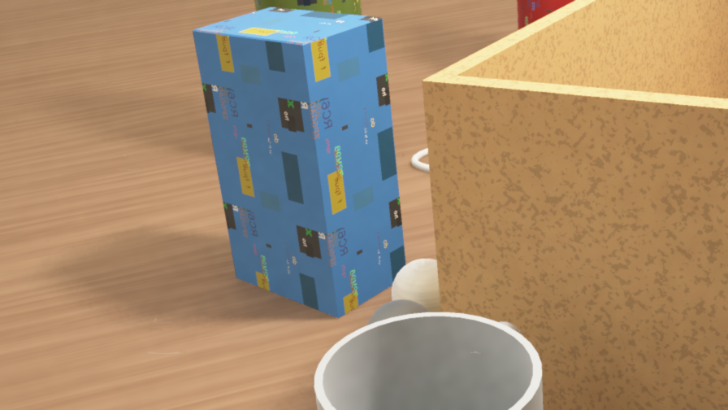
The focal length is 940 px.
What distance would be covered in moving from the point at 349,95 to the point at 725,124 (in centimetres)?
24.2

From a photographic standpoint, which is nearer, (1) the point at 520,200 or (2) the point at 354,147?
(1) the point at 520,200

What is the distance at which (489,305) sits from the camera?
0.434 m

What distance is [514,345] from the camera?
349mm

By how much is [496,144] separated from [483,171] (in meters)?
0.015

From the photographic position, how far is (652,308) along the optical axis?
38.4 centimetres

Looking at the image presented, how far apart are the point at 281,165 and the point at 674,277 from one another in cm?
25.3

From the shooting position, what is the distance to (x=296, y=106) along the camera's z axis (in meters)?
0.521

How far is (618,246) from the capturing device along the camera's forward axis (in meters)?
0.382

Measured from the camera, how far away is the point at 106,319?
0.596 metres

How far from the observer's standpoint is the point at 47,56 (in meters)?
1.334

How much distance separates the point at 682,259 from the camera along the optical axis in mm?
367

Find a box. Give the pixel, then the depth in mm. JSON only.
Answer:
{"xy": [305, 153], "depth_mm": 531}

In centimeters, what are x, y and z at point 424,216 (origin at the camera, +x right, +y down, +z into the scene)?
(4.5, 0.9, 69.0)

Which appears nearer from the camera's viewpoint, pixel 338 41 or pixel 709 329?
pixel 709 329

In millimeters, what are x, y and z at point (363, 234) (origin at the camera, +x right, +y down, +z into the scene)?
(0, 18, 566)

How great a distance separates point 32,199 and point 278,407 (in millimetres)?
416

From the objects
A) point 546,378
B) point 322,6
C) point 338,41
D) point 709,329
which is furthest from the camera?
point 322,6
